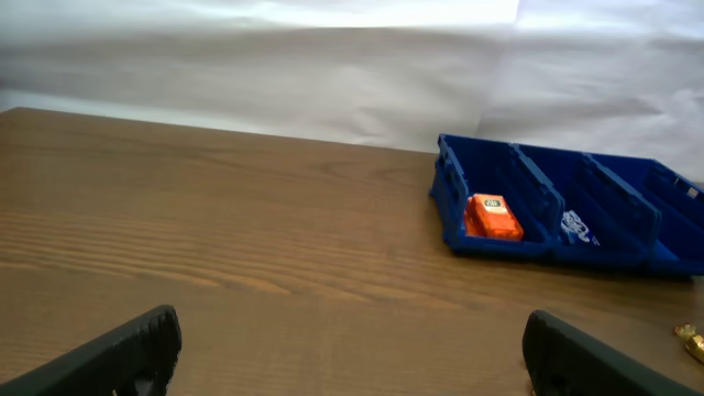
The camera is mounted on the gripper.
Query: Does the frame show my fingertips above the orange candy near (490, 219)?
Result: nope
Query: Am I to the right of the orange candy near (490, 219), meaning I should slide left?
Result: nope
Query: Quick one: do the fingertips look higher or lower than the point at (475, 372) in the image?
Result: higher
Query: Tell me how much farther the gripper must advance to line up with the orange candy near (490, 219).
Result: roughly 263 mm
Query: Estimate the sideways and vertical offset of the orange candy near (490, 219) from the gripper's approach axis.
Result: 136 mm right and 112 mm down
